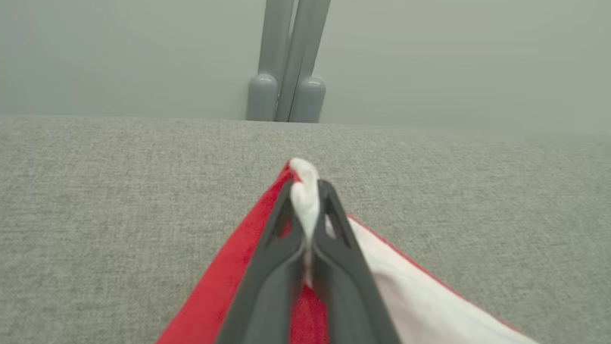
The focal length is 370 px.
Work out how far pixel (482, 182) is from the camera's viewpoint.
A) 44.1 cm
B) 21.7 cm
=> B
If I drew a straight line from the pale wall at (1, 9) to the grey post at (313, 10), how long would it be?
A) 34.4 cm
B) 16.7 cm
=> A
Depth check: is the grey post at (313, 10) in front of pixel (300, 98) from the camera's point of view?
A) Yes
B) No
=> A
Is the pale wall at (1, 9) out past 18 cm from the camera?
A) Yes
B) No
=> A
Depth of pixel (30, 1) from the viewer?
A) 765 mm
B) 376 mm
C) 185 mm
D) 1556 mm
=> B
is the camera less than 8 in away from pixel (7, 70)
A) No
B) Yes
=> A
